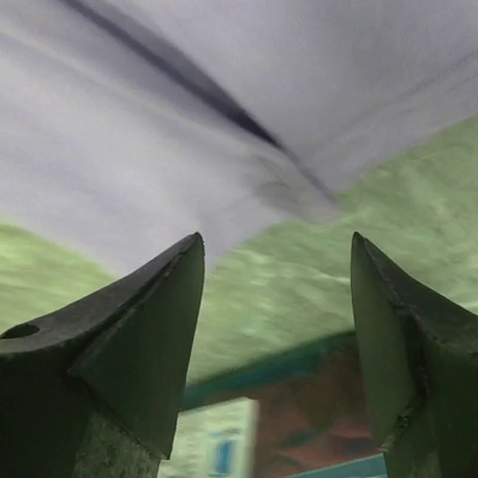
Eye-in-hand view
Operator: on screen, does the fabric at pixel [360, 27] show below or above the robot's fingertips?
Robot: above
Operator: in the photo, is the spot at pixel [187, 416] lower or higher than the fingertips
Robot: lower
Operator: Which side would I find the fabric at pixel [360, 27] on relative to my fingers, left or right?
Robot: right
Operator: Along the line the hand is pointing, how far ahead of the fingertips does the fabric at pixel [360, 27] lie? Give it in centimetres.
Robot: 4.6
